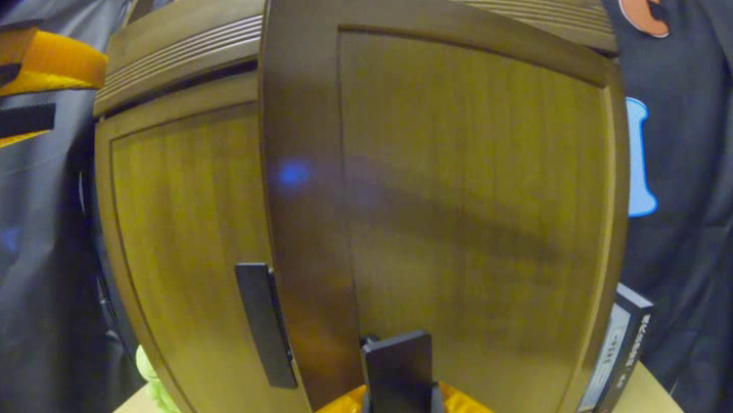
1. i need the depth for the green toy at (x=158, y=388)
12.2 in
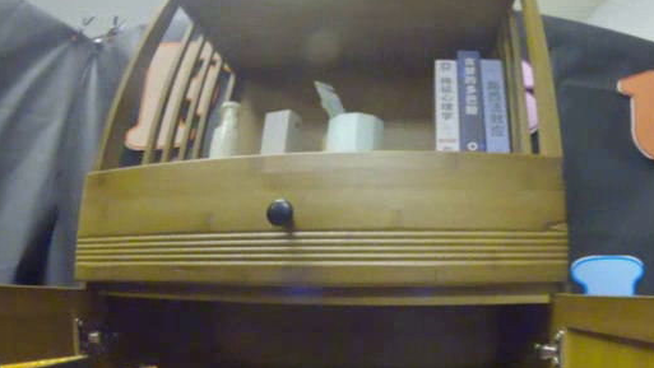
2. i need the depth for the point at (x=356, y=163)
15.1 in
